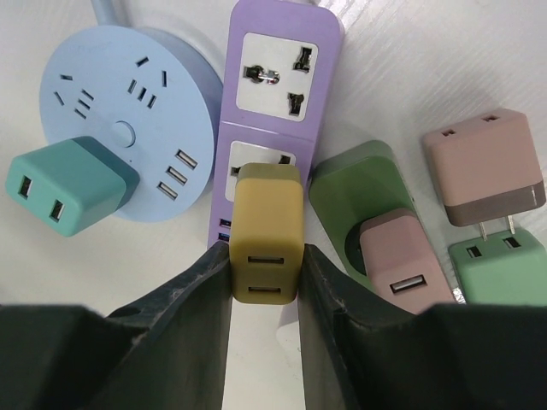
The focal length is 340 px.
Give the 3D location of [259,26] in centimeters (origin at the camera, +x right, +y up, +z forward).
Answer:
(-0.5, 7.6, 14.5)

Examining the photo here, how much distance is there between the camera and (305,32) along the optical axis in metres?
0.142

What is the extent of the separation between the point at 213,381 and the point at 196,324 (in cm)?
3.4

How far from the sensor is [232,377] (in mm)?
293

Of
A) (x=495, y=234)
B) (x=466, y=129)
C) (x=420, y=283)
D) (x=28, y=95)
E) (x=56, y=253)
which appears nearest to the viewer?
(x=420, y=283)

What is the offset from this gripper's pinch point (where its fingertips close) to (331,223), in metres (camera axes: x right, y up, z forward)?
(0.034, 0.008, 0.027)

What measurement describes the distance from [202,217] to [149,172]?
52 millimetres

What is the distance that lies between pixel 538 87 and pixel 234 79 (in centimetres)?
14.2

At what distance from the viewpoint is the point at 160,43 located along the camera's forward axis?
16.1 cm

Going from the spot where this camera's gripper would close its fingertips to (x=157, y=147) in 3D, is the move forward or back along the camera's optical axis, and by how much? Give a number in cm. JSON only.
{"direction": "forward", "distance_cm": 3.4}

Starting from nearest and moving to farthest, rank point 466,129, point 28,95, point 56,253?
point 466,129, point 28,95, point 56,253

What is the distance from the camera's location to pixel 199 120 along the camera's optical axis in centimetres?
17.1

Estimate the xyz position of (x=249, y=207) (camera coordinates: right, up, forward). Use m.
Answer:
(-0.008, -0.002, 0.121)

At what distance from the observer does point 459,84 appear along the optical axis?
0.162 m

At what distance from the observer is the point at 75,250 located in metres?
0.275

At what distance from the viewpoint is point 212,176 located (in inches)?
7.38

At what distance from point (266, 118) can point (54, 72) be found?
0.120 meters

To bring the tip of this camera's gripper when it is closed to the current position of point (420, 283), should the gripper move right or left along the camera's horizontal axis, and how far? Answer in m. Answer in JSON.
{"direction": "right", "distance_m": 0.059}

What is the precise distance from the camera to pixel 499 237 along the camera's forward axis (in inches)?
6.90

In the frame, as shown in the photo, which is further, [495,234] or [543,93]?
[495,234]

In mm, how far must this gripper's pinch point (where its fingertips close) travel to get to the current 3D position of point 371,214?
57

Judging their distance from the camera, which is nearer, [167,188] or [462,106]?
[462,106]

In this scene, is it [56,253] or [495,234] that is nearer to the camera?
[495,234]

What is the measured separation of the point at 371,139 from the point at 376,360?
0.150m

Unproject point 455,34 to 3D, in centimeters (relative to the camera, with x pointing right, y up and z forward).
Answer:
(8.5, 7.8, 15.4)

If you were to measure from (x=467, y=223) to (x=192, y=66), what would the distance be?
0.156 m

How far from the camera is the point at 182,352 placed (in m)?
0.063
